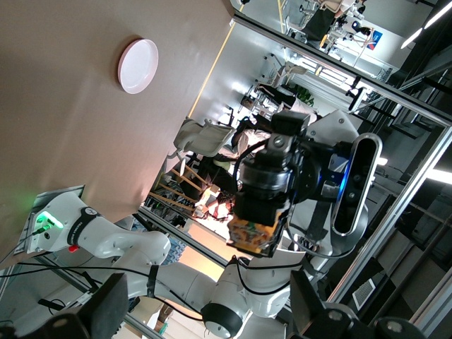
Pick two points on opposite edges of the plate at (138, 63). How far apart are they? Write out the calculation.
Physical span: about 17.7 cm
Edges: (128, 93), (146, 40)
Span in the image = sqrt((146 - 128)^2 + (93 - 40)^2) = 56 px
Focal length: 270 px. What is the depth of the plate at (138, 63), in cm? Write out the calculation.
Distance from the camera = focal length * physical span / span in the image = 270 * 17.7 / 56 = 85.3 cm
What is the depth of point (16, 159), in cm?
67.0
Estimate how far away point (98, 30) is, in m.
0.691
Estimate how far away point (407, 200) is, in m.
1.240
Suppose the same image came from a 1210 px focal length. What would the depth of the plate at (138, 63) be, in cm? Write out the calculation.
Distance from the camera = focal length * physical span / span in the image = 1210 * 17.7 / 56 = 382.4 cm
